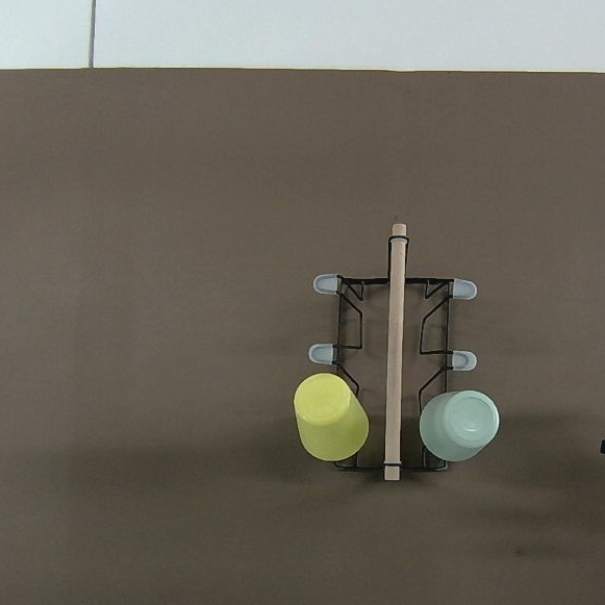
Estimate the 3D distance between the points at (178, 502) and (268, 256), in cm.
31.4
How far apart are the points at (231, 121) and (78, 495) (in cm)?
49.1
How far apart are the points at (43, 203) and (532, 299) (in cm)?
61.4
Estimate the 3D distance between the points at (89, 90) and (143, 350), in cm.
33.7
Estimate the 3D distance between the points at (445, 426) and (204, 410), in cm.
31.3
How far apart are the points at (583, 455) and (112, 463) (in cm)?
55.7
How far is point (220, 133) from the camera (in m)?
0.892
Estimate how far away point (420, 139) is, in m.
0.889
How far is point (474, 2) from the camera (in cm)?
91.4
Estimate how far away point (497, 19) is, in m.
0.914
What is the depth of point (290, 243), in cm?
87.8
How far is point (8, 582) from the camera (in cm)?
81.9
